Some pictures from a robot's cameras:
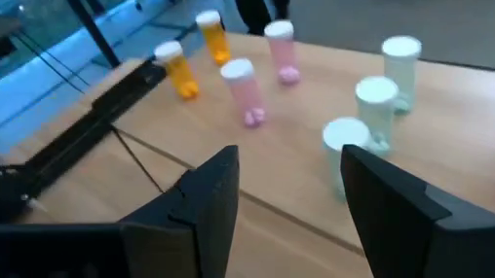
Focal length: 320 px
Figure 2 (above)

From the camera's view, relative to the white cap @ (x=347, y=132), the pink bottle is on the left.
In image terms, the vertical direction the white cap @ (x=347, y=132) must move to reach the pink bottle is up.
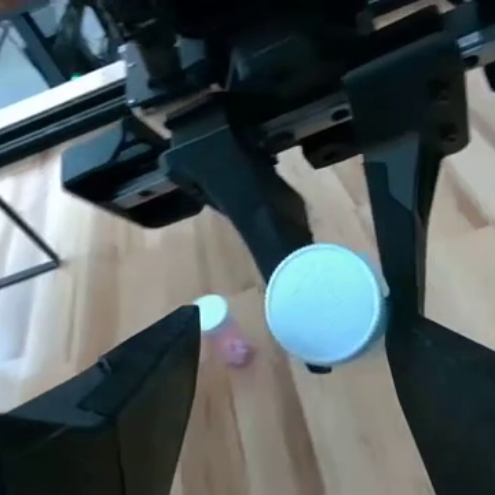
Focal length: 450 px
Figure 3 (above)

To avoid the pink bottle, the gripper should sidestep right.
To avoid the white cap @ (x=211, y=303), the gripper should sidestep right.
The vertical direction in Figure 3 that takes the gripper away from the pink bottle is up.
